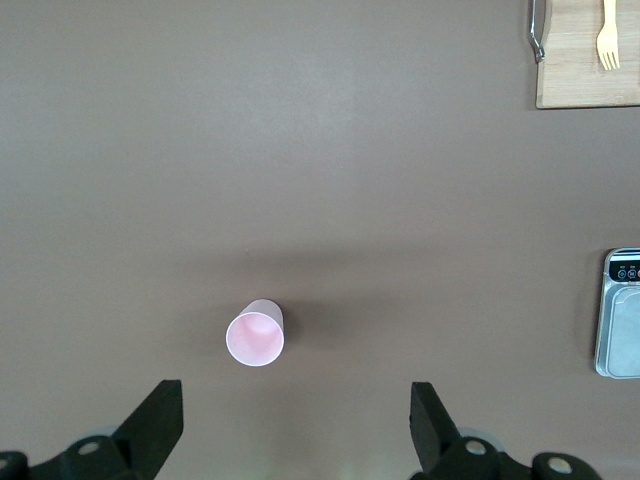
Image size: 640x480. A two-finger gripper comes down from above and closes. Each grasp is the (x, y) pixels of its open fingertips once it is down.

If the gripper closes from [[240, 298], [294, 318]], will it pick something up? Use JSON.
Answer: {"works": true}

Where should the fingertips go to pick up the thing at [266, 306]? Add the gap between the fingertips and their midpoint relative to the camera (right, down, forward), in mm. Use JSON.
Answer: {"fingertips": [[232, 303], [296, 318]], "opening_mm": 90, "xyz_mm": [-80, 90, 529]}

